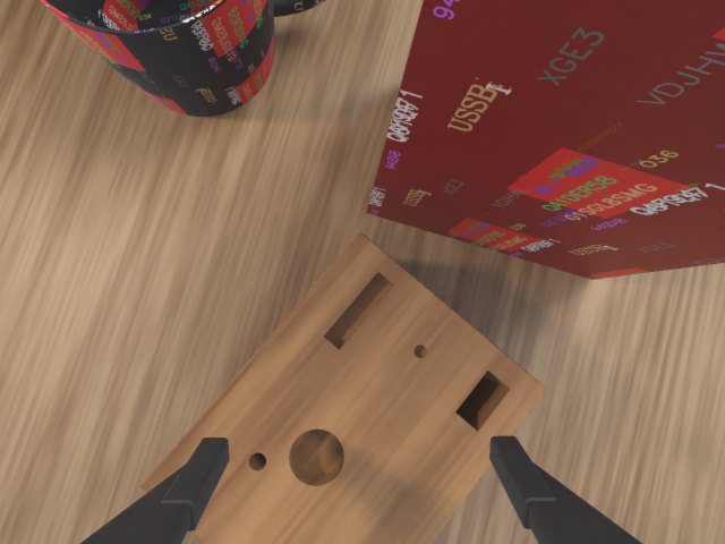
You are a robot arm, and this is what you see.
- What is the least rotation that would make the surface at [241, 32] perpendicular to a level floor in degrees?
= 4
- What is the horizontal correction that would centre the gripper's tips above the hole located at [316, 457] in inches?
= 0.8
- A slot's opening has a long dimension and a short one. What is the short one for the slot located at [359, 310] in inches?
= 0.3
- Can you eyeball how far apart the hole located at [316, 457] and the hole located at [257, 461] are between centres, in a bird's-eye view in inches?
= 0.9
